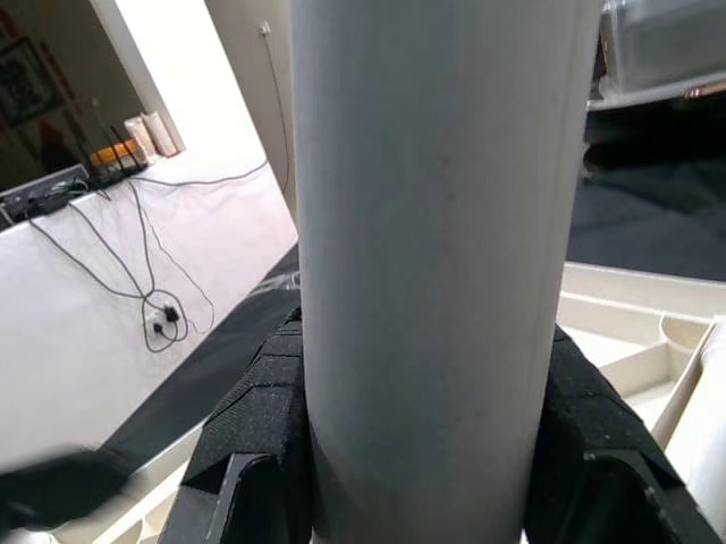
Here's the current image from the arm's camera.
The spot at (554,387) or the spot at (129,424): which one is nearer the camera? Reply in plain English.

Between the spot at (129,424) and the spot at (554,387), the nearer to the camera turns out to be the spot at (554,387).

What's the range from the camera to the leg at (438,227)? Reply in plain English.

The leg at (438,227) sits 0.053 metres from the camera.

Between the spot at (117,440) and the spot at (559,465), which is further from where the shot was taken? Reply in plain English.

Of the spot at (559,465) and the spot at (117,440), the one farther from the camera is the spot at (117,440).

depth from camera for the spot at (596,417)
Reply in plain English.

The depth at the spot at (596,417) is 0.062 metres.

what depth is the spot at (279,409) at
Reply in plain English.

Seen from the camera, the spot at (279,409) lies at a depth of 0.064 metres.

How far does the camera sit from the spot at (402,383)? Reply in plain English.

In this image, the depth of the spot at (402,383) is roughly 0.057 metres.

